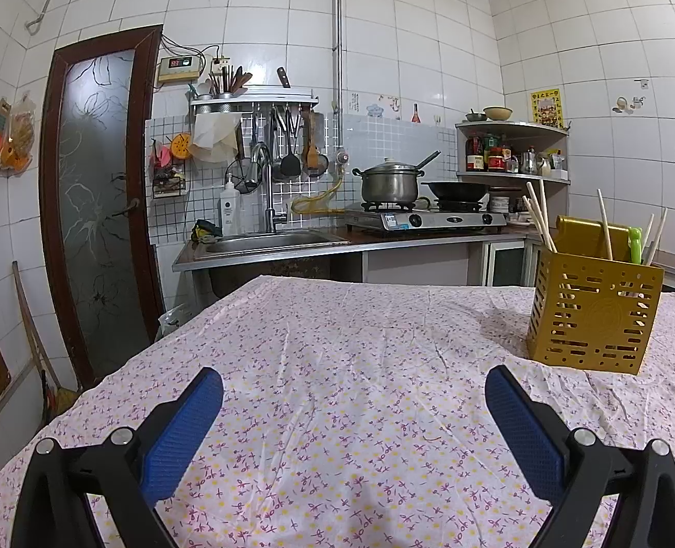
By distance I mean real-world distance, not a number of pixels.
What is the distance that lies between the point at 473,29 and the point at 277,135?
1.760 meters

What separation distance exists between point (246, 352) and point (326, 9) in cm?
183.7

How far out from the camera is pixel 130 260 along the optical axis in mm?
1291

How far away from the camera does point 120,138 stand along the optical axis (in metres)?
1.136

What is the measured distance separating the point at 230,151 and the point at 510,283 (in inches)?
56.98

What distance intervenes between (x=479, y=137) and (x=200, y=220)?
1.680 meters

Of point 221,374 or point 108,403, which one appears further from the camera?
point 221,374

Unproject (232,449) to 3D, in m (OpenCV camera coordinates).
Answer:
(-0.080, 0.130, 0.202)

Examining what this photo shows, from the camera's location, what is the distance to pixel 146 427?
0.069 metres

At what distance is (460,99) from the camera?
175.2 centimetres

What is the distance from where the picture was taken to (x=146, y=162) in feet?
3.963

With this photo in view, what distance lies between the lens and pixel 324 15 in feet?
4.340

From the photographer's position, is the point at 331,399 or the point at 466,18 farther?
the point at 466,18

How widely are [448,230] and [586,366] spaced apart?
1076 millimetres

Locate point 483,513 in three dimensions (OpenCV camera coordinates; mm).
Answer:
(86, 145, 136)

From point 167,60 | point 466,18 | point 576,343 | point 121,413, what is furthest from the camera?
point 466,18

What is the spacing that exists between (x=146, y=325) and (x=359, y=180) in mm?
1321

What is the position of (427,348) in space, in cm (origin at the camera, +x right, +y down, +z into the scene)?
(10.4, 8.6, 35.0)

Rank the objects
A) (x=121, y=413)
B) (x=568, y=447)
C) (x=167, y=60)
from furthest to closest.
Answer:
1. (x=167, y=60)
2. (x=121, y=413)
3. (x=568, y=447)

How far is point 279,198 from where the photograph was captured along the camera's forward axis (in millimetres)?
1418

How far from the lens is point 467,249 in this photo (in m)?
1.322

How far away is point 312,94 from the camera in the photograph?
1421 mm

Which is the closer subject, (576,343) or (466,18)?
(576,343)
